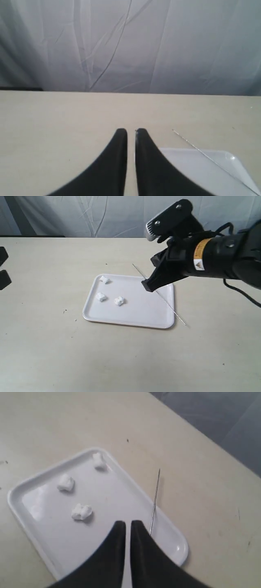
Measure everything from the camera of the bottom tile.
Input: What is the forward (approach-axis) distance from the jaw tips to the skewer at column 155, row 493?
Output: approx. 25.5 cm
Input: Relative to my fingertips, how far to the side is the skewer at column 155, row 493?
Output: right 5.4 cm
